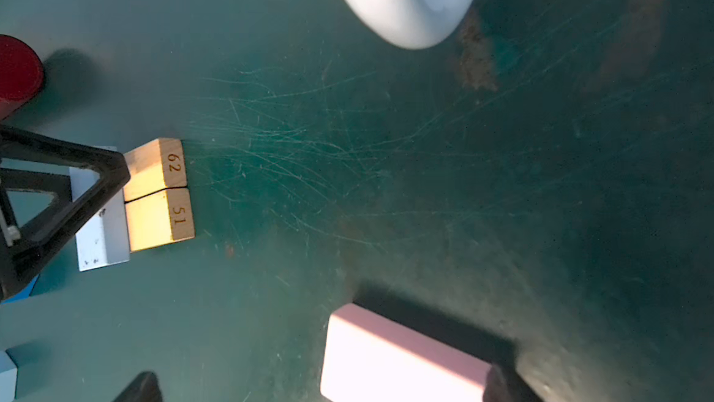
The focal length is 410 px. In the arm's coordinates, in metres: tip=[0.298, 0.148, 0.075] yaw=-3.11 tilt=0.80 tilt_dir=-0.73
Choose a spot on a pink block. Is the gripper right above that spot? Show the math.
Pink block: at (407, 391)
Going straight down, the gripper lands at: (415, 314)
Offset right in the image ≈ 0.002 m
Offset up in the image ≈ -0.019 m
Image right, in the arm's axes = (cos(yaw), sin(yaw)) = (cos(-3.11), sin(-3.11)) = (-1.000, -0.032)
Image up, in the arm's axes = (-sin(yaw), cos(yaw)) = (0.032, -1.000)
Move = offset right × image right + offset up × image up = 0.002 × (-1.000, -0.032) + (-0.019) × (0.032, -1.000) = (-0.003, 0.019) m
Target = tip + move = (0.298, 0.148) + (-0.003, 0.019) = (0.295, 0.167) m
Distance to move = √((-0.003)² + 0.019²) = 0.019 m
Lined up (within 0.02 m)? 0.019 < 0.02, so yes
